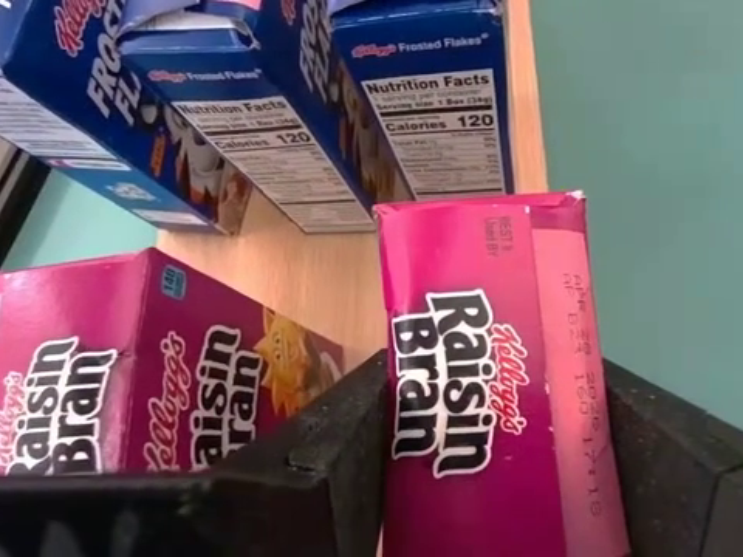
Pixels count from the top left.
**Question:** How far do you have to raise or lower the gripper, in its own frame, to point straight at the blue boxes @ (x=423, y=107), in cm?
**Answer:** up by 5.4

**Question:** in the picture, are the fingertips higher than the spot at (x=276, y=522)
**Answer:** yes

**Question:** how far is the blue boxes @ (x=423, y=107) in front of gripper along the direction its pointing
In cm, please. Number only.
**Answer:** 5.9

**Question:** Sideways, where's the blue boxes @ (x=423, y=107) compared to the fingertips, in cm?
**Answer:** left by 1.5

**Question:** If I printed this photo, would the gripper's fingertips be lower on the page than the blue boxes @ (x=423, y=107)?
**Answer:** yes

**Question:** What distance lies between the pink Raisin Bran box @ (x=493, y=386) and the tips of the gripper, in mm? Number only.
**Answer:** 24

